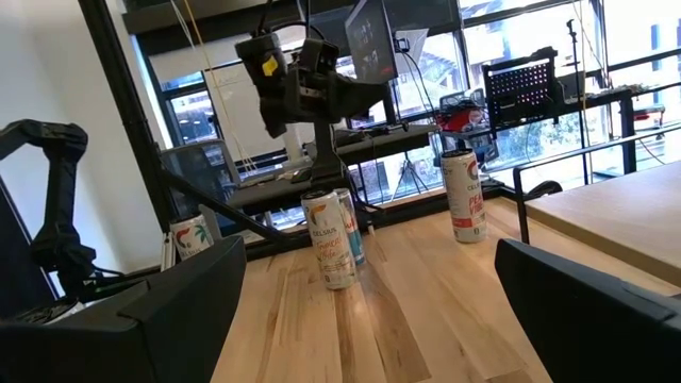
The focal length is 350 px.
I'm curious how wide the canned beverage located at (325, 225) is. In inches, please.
roughly 2.1 in

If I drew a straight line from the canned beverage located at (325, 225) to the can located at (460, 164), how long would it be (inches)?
It's about 9.5 in.

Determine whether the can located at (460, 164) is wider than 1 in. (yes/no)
yes

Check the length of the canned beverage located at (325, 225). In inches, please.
close to 6.3 in

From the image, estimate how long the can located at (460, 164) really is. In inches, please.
My estimate is 6.4 in.

